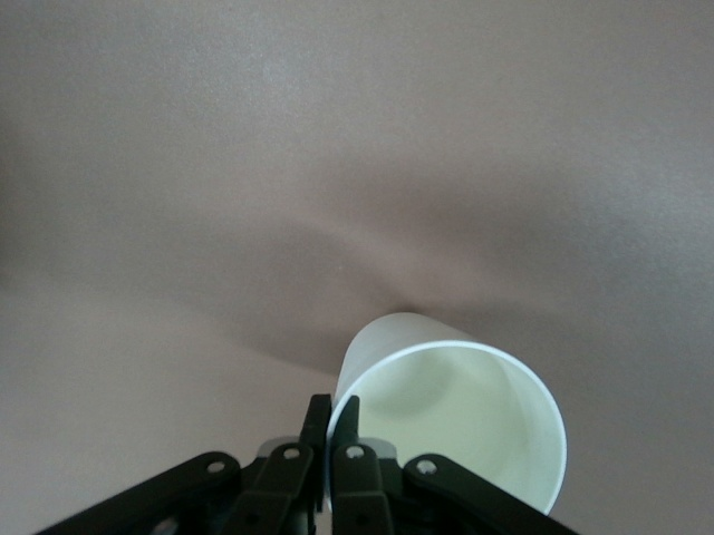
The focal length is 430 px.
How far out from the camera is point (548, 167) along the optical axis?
0.203 meters

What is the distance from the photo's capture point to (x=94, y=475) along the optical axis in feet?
0.914

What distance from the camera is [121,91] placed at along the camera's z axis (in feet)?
0.685

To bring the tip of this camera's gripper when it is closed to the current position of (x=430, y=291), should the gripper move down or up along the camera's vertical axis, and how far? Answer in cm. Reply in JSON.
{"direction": "up", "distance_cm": 5.2}

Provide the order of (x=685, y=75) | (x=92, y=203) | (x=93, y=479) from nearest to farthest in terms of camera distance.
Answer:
(x=685, y=75)
(x=92, y=203)
(x=93, y=479)

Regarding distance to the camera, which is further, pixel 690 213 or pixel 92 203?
pixel 92 203

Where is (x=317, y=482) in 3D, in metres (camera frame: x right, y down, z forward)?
(-0.013, 0.062, 0.126)

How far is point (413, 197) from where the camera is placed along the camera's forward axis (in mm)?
212

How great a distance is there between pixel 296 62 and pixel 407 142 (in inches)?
2.48

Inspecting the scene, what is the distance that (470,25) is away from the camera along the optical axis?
0.618 ft

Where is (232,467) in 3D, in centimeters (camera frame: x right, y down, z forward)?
(-3.3, 5.1, 11.2)

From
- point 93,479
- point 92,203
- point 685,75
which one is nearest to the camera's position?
point 685,75

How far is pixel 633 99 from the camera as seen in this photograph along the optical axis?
0.628 feet

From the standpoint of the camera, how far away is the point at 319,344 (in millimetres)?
239

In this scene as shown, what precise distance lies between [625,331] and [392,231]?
132 millimetres

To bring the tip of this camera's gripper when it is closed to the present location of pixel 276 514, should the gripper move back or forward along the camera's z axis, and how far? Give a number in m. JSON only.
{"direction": "back", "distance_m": 0.077}

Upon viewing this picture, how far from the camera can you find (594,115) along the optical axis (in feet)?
0.638

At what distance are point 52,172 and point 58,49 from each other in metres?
0.059

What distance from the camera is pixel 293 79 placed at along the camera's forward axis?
7.90 inches

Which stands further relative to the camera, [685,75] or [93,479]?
[93,479]

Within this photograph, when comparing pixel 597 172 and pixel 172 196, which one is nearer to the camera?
pixel 597 172

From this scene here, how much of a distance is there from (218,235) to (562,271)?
17.7 cm

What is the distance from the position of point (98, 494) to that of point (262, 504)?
265 mm

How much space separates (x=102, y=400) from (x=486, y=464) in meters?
0.226

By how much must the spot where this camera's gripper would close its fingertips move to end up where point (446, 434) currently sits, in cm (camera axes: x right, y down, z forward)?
(5.1, 1.4, 3.8)

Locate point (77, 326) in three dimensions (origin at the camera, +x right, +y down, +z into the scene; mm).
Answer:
(-164, 31, 248)

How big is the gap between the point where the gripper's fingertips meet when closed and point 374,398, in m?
0.063
